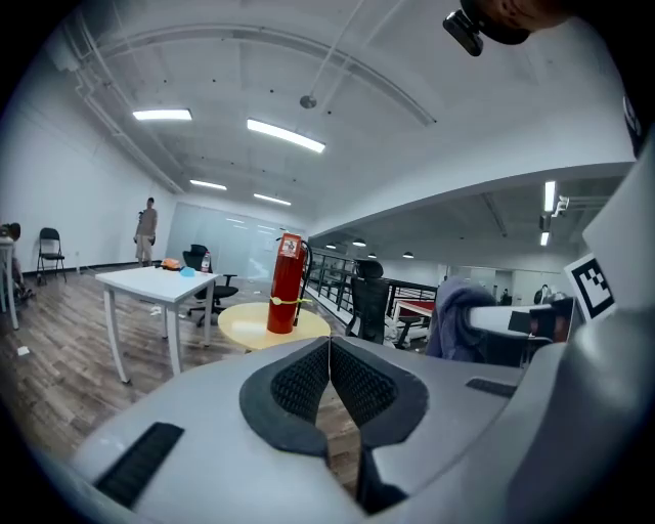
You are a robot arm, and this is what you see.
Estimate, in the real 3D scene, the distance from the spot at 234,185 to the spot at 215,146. 2.1 m
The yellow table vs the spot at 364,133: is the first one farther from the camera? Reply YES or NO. NO
